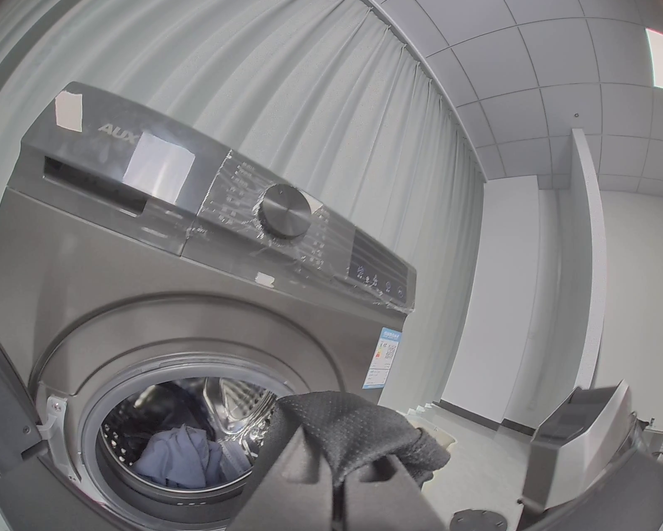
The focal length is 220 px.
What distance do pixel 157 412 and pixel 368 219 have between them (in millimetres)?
1117

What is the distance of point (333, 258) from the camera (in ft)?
0.890

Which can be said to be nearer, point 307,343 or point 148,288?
point 148,288

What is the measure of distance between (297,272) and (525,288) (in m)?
2.567

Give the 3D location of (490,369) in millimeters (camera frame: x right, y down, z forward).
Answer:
(1604, 1014, 1722)

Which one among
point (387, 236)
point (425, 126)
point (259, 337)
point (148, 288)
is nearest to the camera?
point (148, 288)

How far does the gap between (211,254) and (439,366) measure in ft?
7.199

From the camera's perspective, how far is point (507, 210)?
219.0 centimetres

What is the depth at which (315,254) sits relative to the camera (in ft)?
0.831

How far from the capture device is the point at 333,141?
94.9 cm

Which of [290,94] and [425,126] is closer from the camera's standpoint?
[290,94]

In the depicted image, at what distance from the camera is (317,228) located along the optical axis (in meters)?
0.261

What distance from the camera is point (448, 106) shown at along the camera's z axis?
181.2 centimetres

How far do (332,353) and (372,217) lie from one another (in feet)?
3.023

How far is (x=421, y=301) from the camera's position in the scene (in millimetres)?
1470

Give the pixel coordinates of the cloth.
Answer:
(350, 434)

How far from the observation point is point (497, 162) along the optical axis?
7.301 ft

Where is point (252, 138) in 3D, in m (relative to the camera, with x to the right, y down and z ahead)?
(-0.295, -0.482, 0.737)
